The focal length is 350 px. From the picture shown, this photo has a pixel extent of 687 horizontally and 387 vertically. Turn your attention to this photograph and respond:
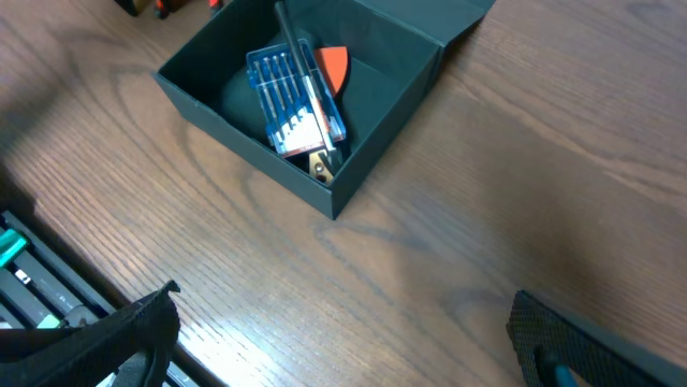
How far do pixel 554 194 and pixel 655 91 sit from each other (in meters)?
0.195

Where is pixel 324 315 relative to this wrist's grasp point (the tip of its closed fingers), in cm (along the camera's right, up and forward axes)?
(-1.4, -7.6, 21.7)

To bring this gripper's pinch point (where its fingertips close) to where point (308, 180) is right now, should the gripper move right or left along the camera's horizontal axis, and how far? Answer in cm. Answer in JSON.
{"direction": "left", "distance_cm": 2.5}

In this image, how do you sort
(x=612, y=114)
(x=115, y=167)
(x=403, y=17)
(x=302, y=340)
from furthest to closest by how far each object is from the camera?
(x=612, y=114)
(x=115, y=167)
(x=403, y=17)
(x=302, y=340)

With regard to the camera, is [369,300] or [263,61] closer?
[369,300]

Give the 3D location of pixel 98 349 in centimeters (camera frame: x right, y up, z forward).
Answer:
(-4.6, -3.0, 6.6)

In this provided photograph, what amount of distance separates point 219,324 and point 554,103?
42.4 cm

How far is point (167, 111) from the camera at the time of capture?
0.387 metres

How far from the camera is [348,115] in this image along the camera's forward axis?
38.5cm

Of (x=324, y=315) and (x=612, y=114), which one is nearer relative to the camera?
(x=324, y=315)

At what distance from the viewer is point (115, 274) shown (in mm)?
323

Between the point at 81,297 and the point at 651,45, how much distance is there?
0.680 meters

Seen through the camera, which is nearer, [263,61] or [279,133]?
[279,133]

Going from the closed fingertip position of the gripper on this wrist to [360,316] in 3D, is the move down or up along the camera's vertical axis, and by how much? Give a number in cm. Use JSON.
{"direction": "down", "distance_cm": 7.7}

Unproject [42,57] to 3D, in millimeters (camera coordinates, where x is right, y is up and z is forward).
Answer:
(-355, 160, 411)

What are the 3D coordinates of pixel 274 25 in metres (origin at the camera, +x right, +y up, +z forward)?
(-0.078, 0.197, 0.410)

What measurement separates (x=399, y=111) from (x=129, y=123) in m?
0.293

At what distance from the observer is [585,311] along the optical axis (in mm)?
314

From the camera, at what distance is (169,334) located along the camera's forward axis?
9.2cm

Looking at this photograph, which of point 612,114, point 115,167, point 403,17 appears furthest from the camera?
point 612,114

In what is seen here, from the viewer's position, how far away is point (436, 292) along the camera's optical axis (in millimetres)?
320

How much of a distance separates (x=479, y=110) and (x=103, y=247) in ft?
1.361

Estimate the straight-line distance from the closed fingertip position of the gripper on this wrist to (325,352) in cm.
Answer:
23.1

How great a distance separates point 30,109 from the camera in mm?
385

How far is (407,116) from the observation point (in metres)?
0.365

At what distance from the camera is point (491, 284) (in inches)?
12.71

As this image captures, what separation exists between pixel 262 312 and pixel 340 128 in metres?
0.189
